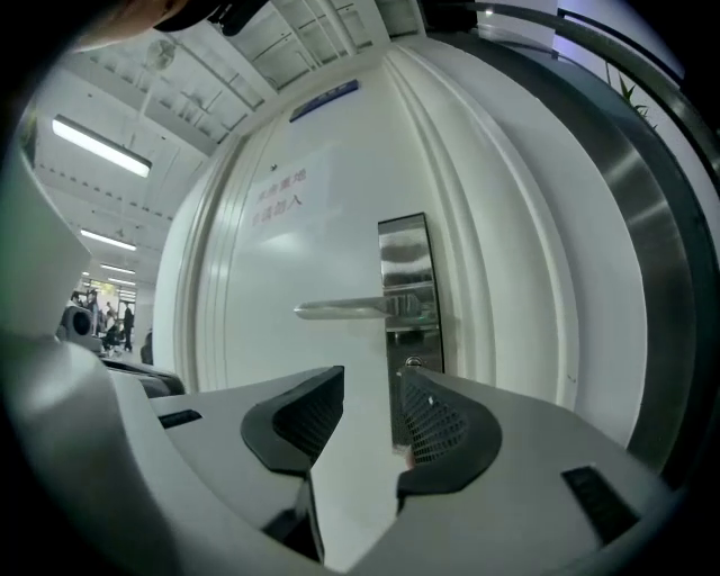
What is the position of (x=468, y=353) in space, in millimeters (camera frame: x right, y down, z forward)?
(106, 70, 148)

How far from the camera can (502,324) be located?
0.130 meters

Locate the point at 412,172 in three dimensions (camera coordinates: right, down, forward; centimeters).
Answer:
(8.0, -18.1, 24.1)

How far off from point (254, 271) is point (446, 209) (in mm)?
382

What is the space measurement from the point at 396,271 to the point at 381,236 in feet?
0.191

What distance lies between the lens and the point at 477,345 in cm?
14.1

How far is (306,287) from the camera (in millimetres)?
274

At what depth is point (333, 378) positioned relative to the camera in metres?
0.094

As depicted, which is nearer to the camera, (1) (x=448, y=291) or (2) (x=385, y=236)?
(1) (x=448, y=291)

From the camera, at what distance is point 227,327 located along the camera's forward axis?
1.158 feet

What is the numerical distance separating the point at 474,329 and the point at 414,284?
8.3cm

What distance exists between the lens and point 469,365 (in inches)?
5.71

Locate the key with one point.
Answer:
[414, 362]

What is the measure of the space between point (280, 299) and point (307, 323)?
7.9cm

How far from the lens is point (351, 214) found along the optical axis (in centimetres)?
26.8

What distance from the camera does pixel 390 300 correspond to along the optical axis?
15.0cm

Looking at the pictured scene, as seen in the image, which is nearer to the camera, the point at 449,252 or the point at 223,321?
the point at 449,252
